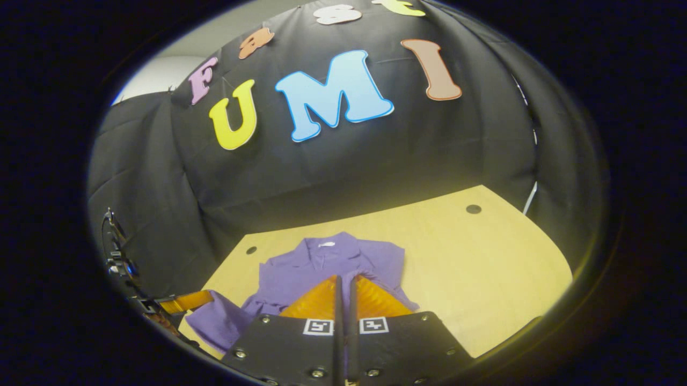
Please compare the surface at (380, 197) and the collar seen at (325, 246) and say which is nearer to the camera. the collar seen at (325, 246)
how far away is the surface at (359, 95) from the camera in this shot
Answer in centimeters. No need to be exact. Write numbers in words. forty-three centimetres
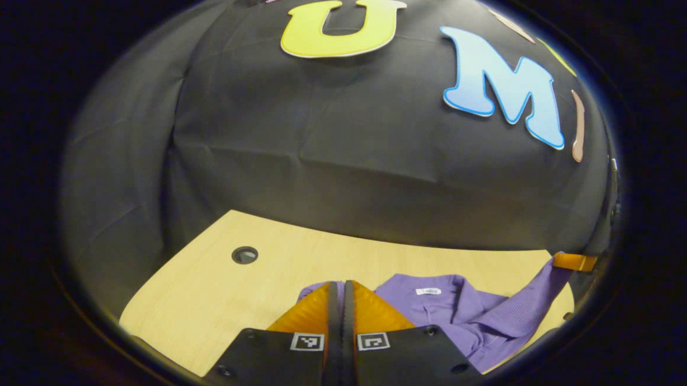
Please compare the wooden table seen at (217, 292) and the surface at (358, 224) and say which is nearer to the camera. the wooden table seen at (217, 292)
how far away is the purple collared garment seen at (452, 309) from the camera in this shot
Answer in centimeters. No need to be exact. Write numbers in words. twenty-six centimetres
